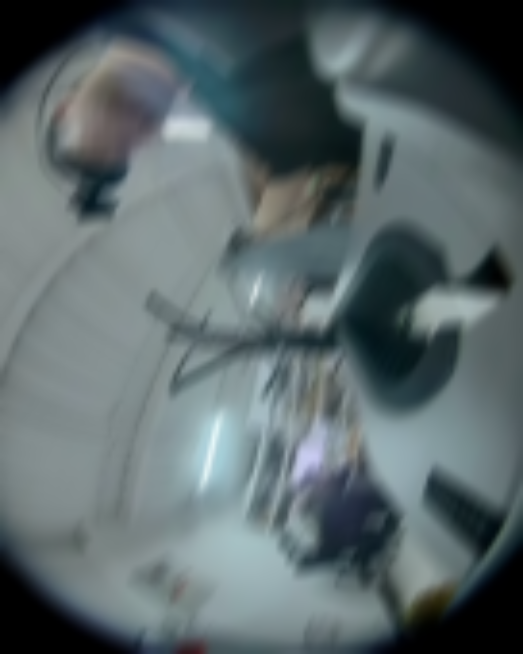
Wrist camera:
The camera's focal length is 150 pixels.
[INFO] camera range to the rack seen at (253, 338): 1.2 ft.
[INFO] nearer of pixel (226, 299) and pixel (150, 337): Pixel (150, 337).
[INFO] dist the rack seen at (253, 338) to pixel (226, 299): 9.2 ft.
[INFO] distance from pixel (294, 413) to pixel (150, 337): 7.5 ft.
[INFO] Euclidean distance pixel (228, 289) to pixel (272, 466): 14.4 ft.
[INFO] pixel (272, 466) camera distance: 10.0 ft.
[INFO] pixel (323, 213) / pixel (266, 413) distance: 12.9 ft.
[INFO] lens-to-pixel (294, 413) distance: 7.2 ft.
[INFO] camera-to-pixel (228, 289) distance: 10.2 ft.
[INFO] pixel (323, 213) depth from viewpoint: 8.5 ft.
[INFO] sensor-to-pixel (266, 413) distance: 7.7 ft.
